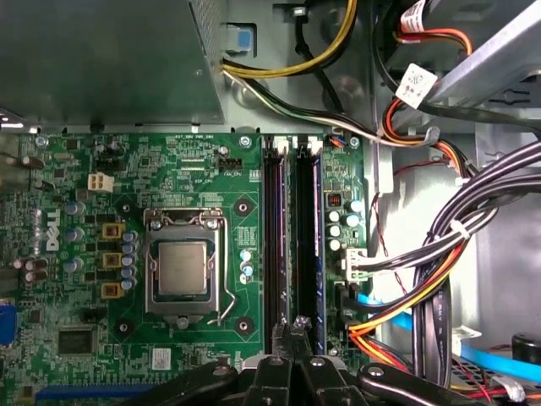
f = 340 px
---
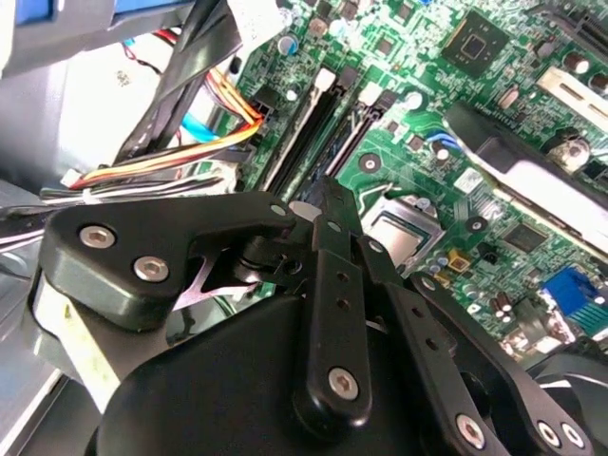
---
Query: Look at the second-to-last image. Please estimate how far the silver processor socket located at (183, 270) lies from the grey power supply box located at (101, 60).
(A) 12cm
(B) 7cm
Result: A
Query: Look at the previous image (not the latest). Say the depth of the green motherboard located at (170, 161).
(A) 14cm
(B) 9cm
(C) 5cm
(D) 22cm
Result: D
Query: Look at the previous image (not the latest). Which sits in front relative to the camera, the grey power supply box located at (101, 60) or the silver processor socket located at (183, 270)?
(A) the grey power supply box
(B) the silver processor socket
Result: A
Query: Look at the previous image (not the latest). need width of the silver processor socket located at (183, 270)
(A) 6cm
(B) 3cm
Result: B
